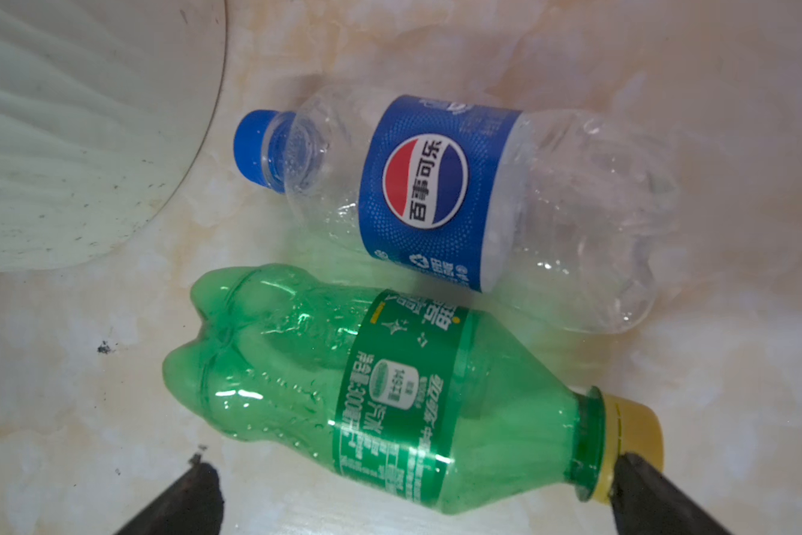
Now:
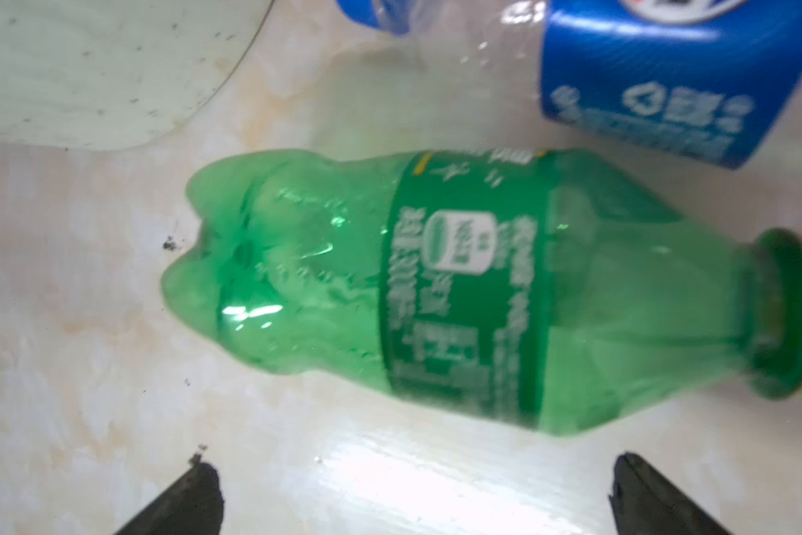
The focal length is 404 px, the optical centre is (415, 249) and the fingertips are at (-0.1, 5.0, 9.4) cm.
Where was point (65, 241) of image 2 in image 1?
out of view
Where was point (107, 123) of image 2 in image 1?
[53, 255]
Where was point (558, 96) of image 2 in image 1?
[378, 254]
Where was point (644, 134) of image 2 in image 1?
[431, 274]
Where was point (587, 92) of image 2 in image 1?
[390, 254]
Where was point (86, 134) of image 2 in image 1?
[32, 264]
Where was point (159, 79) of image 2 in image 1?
[100, 221]
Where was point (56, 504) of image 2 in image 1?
out of view
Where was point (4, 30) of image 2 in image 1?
out of view
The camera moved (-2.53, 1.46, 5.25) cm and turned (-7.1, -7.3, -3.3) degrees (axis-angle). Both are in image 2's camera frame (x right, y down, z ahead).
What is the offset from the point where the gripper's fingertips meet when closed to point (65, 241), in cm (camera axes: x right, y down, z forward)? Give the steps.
Same point in image 1: out of view, so can't triangulate
Estimated depth ≈ 21.2 cm
Right of the camera = (x - centre x) · depth / focal length = (65 - 415) · 21.2 / 404 = -18.4 cm
Down from the camera = (y - centre y) · depth / focal length = (241 - 249) · 21.2 / 404 = -0.4 cm
Offset = (right, down, depth) - fingertips = (-18.4, -0.4, 21.2) - (-0.1, 5.0, 9.4) = (-18.3, -5.4, 11.8) cm
Would closing now pinch that exact spot? no
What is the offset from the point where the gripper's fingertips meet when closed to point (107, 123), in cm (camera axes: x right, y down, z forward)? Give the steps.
Same point in image 1: (53, 255)
Lens distortion: small, but non-square pixels can throw off triangulation
Estimated depth ≈ 15.6 cm
Right of the camera ≈ -11.9 cm
Down from the camera ≈ -4.5 cm
Offset = (right, down, depth) - fingertips = (-11.9, -4.5, 15.6) - (-0.1, 5.0, 9.4) = (-11.8, -9.5, 6.2) cm
Would closing now pinch that exact spot? no
